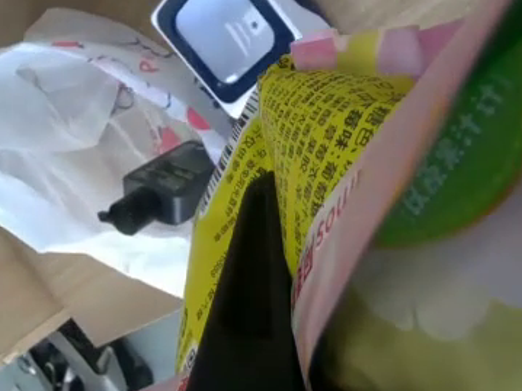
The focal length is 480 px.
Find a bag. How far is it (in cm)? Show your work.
Pixel: (73, 103)
Endpoints: (36, 251), (109, 21)
Apparent span = √((109 - 36)² + (251 - 21)²) = 241 px
True span ≈ 23.3 cm
Distance from the camera = focal length × true span / apparent span = 480 × 23.3 / 241 = 46.4 cm
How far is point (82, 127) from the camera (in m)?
0.527
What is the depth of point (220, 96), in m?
0.381
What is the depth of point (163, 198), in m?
0.407
